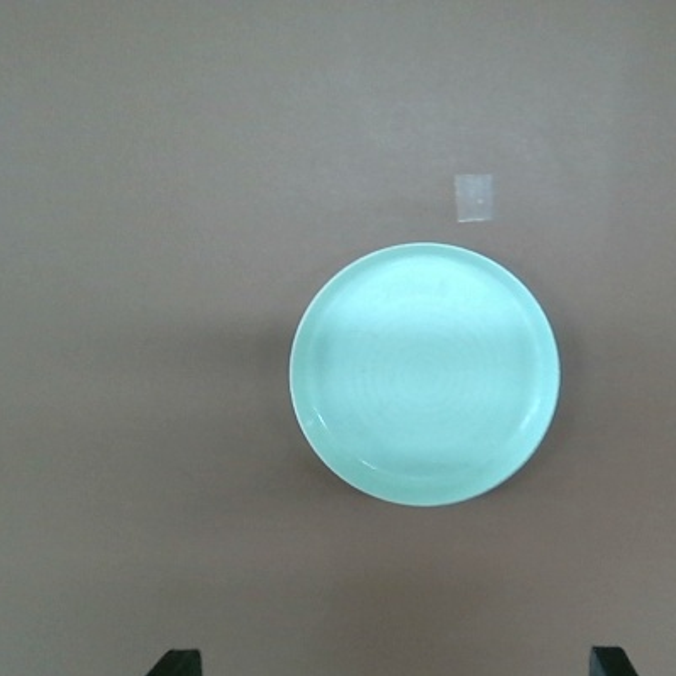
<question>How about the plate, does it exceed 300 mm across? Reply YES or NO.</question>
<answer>NO.</answer>
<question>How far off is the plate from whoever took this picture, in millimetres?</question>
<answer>Approximately 463 mm.</answer>
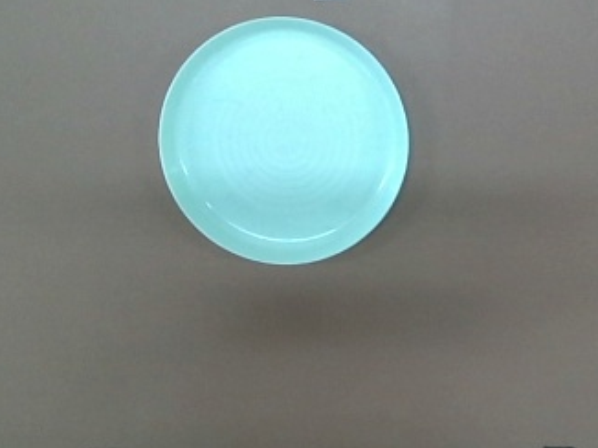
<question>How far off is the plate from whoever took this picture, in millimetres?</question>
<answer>Approximately 540 mm.</answer>
